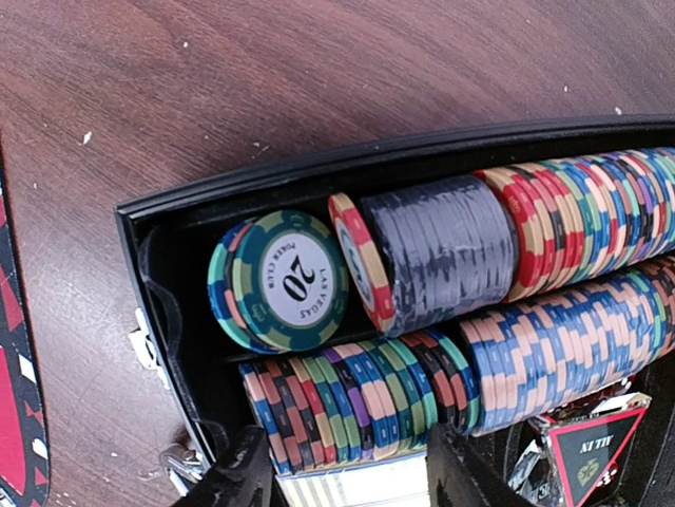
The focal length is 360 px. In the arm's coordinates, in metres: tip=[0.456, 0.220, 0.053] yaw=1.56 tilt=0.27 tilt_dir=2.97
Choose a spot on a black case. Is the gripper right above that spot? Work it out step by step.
Black case: pixel (172, 227)
Going straight down, the gripper lands at: (348, 442)
Error right in the image ≈ -0.049 m
Error up in the image ≈ 0.061 m
Image right, in the arm's axes = (cos(yaw), sin(yaw)) = (cos(1.56), sin(1.56)) = (0.011, 1.000)
Image up, in the arm's axes = (-sin(yaw), cos(yaw)) = (-1.000, 0.011)
Move = error right · image right + error up · image up = -0.049 · (0.011, 1.000) + 0.061 · (-1.000, 0.011) = (-0.062, -0.048) m
New position = tip + move = (0.456, 0.220) + (-0.062, -0.048) = (0.394, 0.172) m
Distance to move = √((-0.062)² + (-0.048)²) = 0.078 m
Lined up (within 0.02 m)? 0.078 ≥ 0.02, so no
